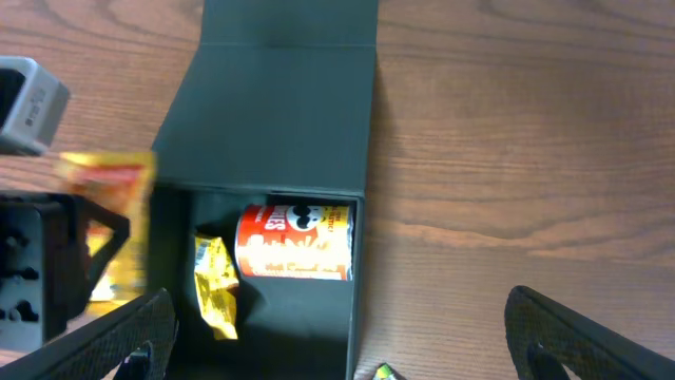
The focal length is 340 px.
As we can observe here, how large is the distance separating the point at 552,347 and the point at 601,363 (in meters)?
0.014

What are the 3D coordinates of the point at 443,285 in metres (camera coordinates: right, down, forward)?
(0.110, 0.097, 0.343)

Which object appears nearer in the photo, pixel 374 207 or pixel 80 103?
pixel 374 207

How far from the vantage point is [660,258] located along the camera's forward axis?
1.057 feet

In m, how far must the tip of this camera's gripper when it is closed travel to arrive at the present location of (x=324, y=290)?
0.268

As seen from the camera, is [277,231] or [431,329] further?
[431,329]

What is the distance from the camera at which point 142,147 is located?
1.276 ft

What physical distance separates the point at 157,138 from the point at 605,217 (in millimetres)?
436

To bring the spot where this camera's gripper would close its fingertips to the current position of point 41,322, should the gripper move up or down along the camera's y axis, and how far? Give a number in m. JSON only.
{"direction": "down", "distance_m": 0.023}

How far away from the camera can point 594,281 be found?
327 mm

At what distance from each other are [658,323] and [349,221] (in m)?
0.308

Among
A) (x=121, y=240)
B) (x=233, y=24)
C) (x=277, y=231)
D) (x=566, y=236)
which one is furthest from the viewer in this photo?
(x=233, y=24)

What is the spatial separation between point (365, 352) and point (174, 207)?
0.243 metres

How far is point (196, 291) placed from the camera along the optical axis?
13.15 inches

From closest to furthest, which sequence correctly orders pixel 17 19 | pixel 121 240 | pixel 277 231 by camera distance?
pixel 121 240 < pixel 277 231 < pixel 17 19

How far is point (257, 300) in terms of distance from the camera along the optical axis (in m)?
0.361

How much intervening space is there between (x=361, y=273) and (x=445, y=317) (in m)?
0.094

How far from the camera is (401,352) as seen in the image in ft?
1.126

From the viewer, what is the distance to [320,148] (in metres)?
0.299

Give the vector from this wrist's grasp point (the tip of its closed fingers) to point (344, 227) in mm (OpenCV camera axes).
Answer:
(9, -2, 196)

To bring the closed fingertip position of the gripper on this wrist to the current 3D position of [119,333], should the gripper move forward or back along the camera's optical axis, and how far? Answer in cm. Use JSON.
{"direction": "back", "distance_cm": 2.3}

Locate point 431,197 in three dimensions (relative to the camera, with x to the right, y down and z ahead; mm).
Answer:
(100, 10, 350)

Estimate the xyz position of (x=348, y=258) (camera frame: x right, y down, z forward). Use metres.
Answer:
(0.012, 0.059, 0.289)

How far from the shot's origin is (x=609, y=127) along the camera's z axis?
1.100ft

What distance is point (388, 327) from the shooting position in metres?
0.346

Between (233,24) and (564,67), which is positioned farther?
(233,24)

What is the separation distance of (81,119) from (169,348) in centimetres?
41.6
